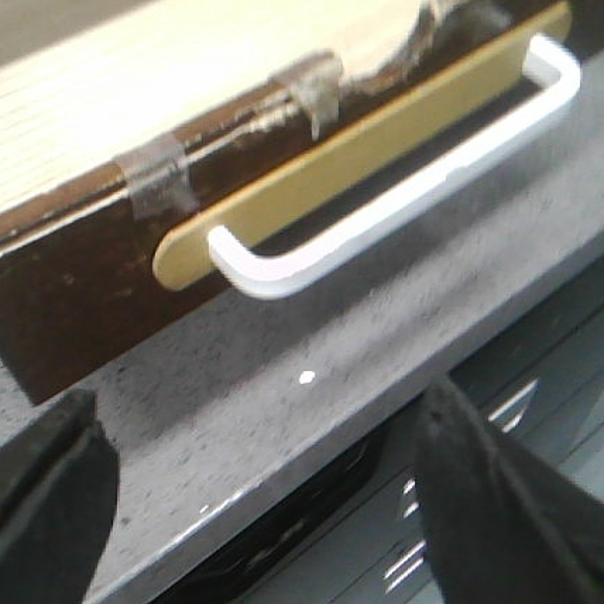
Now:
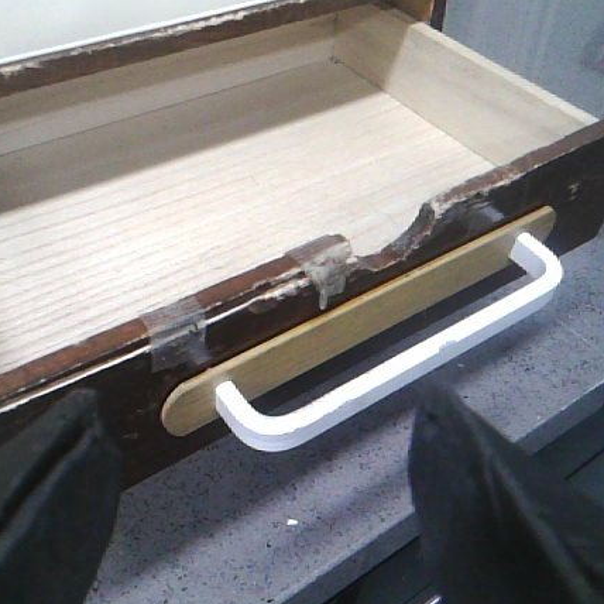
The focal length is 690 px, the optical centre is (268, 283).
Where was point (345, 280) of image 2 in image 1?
[338, 105]
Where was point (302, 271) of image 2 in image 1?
[290, 96]
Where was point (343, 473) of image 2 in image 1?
[356, 326]
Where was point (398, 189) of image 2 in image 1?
[397, 14]
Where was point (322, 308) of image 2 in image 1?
[315, 138]
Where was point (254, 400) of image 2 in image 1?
[252, 248]
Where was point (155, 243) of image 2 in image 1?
[136, 97]
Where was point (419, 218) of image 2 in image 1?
[418, 24]
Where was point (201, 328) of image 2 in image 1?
[182, 167]
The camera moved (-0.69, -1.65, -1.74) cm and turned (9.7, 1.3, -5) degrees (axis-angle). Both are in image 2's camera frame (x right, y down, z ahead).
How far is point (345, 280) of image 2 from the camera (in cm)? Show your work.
Same point in image 1: (338, 105)
Lens distortion: small
Corrected for the turn = (338, 105) rotated by (-9.7, -1.3, 5) degrees = (330, 231)
Shift in y = 231 - 280 = -49 px
Pixels from centre = 231 - 283 = -52 px
Depth = (focal length * move down - pixels from centre * move ahead) / shift = (690 * (-1.65) - (-52) * (-1.74)) / (-49) = (-1138.5 - 90.48) / (-49) = -1228.98 / (-49) = 25.1 cm
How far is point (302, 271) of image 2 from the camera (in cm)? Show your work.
Same point in image 1: (290, 96)
Lens distortion: small
Corrected for the turn = (290, 96) rotated by (-9.7, -1.3, 5) degrees = (285, 219)
Shift in y = 219 - 271 = -52 px
Pixels from centre = 219 - 283 = -64 px
Depth = (focal length * move down - pixels from centre * move ahead) / shift = (690 * (-1.65) - (-64) * (-1.74)) / (-52) = (-1138.5 - 111.36) / (-52) = -1249.86 / (-52) = 24.0 cm
